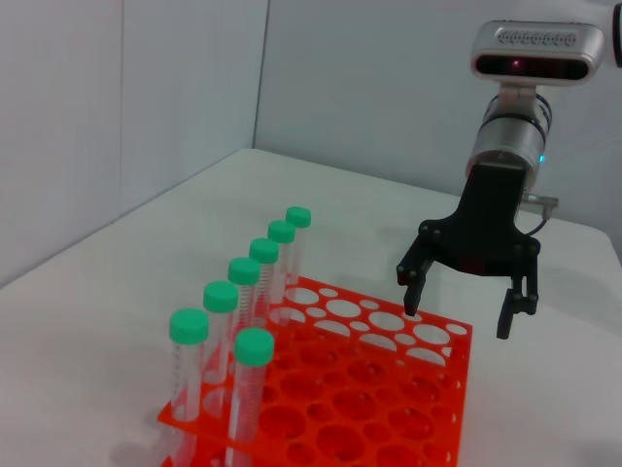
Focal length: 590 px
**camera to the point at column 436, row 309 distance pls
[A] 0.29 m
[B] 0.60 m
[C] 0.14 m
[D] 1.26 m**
B

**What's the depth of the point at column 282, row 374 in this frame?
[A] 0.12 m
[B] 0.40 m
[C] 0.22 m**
B

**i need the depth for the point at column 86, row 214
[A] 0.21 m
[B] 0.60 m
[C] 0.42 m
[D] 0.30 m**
B

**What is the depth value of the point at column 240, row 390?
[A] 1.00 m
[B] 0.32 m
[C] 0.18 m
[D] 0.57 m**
B

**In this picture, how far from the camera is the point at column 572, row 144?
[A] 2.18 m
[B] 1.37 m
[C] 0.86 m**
C

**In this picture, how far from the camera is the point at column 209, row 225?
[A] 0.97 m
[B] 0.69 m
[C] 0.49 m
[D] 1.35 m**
B

